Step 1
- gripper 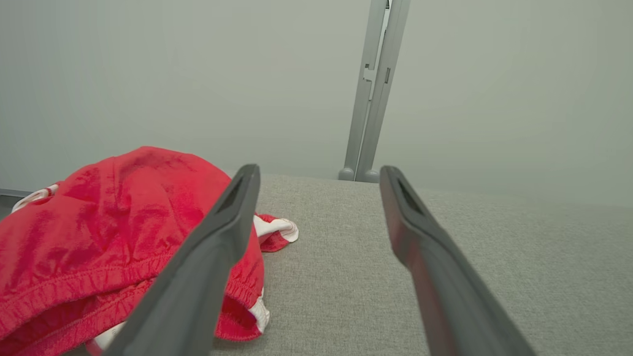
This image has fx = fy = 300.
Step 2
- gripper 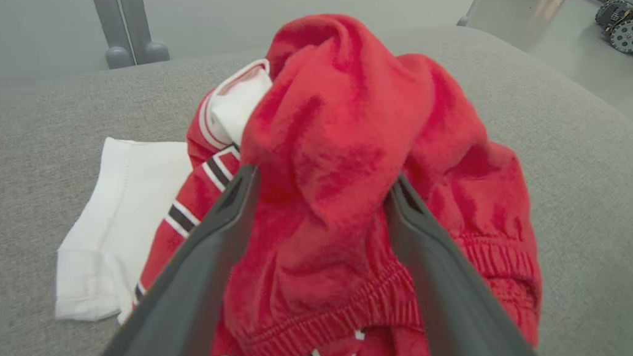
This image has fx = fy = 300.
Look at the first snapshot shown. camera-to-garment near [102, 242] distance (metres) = 0.20
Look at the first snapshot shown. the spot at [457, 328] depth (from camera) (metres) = 0.06
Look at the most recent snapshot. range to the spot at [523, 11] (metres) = 2.16
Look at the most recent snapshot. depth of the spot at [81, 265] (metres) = 0.14
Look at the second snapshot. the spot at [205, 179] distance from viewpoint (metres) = 0.12
